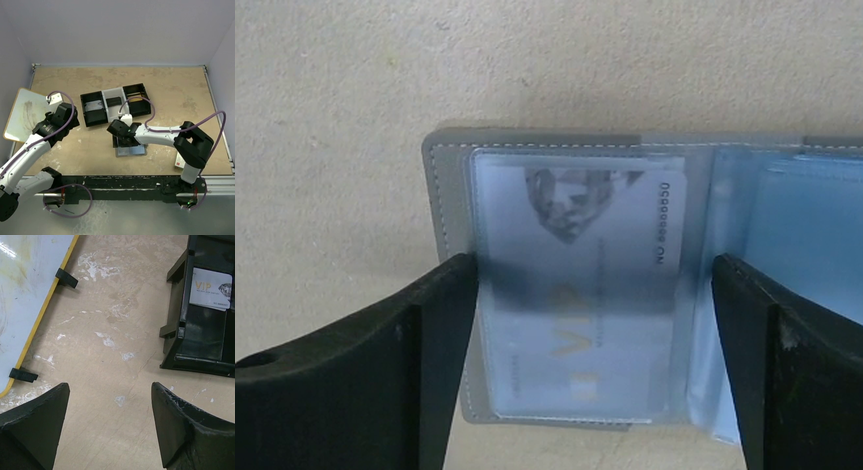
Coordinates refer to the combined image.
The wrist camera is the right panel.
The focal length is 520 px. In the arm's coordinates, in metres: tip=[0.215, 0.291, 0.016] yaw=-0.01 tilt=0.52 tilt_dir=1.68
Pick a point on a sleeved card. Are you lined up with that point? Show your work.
Sleeved card: pixel (589, 217)
Spot straight below the gripper: (594, 264)
Error right in the picture: about -0.001 m
Error up in the picture: about 0.015 m
Picture right, in the arm's axes = (cos(yaw), sin(yaw)) = (cos(-0.01), sin(-0.01)) = (1.000, -0.010)
Picture up, in the arm's axes = (-sin(yaw), cos(yaw)) = (0.010, 1.000)
Move = error right * picture right + error up * picture up = -0.001 * (1.000, -0.010) + 0.015 * (0.010, 1.000) = (-0.001, 0.015) m
New position = tip + move = (0.215, 0.291) + (-0.001, 0.015) = (0.214, 0.306) m
Length of the move = sqrt((-0.001)^2 + 0.015^2) = 0.015 m
Lined up (within 0.02 m)? 0.015 < 0.02, so yes
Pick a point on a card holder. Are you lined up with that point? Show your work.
Card holder: pixel (443, 204)
Spot straight below the gripper: (594, 264)
Error right in the picture: about -0.044 m
Error up in the picture: about 0.017 m
Picture right, in the arm's axes = (cos(yaw), sin(yaw)) = (cos(-0.01), sin(-0.01)) = (1.000, -0.010)
Picture up, in the arm's axes = (-sin(yaw), cos(yaw)) = (0.010, 1.000)
Move = error right * picture right + error up * picture up = -0.044 * (1.000, -0.010) + 0.017 * (0.010, 1.000) = (-0.044, 0.017) m
New position = tip + move = (0.215, 0.291) + (-0.044, 0.017) = (0.171, 0.308) m
Length of the move = sqrt((-0.044)^2 + 0.017^2) = 0.047 m
Lined up (within 0.02 m)? 0.047 >= 0.02, so no
